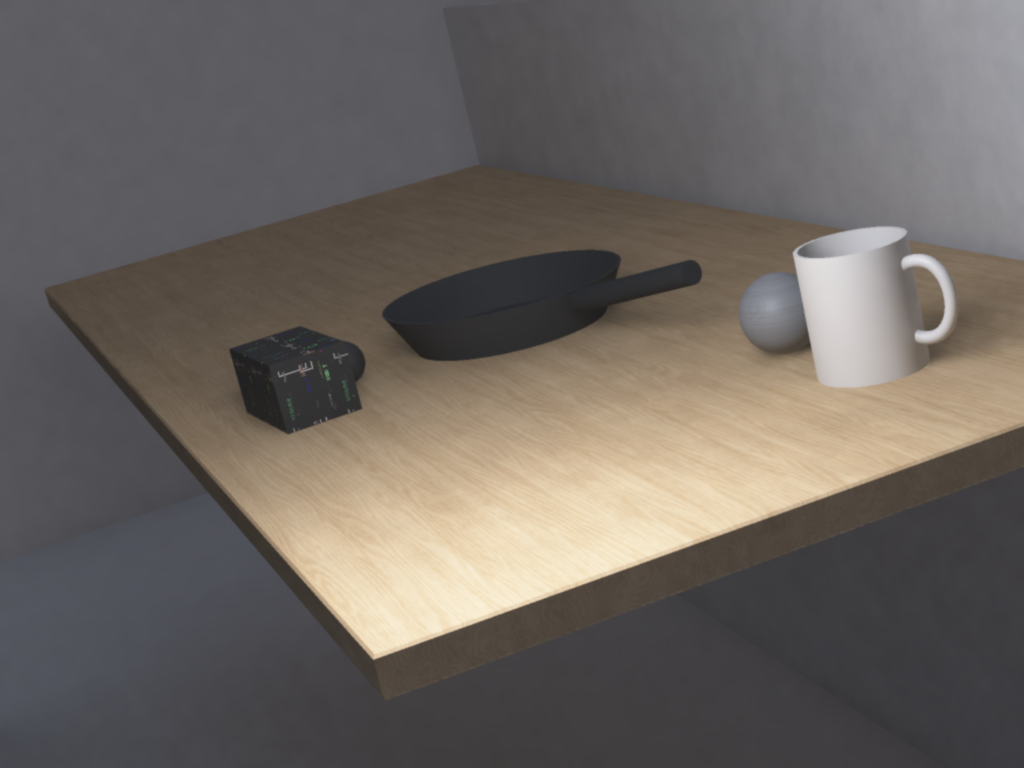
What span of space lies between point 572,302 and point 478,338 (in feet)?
0.306

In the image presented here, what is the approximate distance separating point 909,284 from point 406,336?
562mm

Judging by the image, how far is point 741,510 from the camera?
119.4 cm

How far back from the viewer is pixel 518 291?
1.927m

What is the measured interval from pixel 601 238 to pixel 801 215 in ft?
0.859

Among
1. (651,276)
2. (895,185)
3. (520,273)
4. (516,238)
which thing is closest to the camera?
(651,276)

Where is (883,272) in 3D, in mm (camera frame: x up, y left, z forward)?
(81, -271, 1365)

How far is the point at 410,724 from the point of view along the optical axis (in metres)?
2.542

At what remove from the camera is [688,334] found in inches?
65.17

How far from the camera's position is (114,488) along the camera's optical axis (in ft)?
12.508

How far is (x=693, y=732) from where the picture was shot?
2.324 meters

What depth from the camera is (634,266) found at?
6.511 feet

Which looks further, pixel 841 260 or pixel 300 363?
pixel 300 363

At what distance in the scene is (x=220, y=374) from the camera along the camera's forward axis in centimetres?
194.6

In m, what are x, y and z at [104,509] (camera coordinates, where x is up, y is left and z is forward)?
(-0.256, 0.831, 3.812)

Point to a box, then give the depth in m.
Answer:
(296, 379), 1.639 m

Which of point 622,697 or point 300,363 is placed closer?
point 300,363

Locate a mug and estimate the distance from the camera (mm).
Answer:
(868, 306), 1369 mm

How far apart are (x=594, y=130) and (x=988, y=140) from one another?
0.933 m
